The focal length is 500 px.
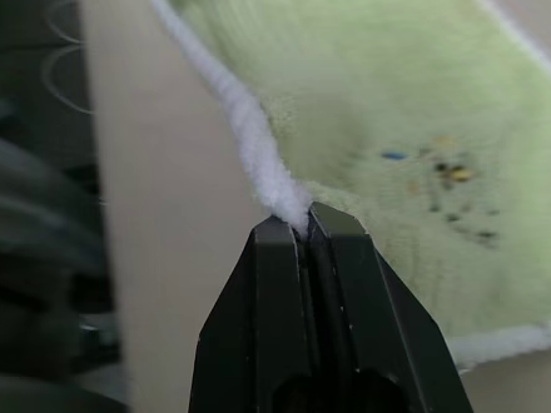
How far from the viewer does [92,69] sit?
27.7 centimetres

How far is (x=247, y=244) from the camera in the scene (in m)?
0.079

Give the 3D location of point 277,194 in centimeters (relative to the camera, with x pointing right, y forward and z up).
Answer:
(0.0, 9.4, 0.2)

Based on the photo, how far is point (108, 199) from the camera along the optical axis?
240mm

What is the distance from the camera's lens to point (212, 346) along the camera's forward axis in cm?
6.3

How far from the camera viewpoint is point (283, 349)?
61 millimetres

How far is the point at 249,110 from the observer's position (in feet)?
0.367

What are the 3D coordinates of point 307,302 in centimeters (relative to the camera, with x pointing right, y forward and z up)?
(0.5, 7.2, -1.4)

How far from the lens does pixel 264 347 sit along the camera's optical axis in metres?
0.061

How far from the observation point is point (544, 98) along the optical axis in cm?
23.0

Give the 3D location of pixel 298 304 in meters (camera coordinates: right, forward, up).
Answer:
(0.003, 0.066, -0.013)

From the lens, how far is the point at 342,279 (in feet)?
0.225
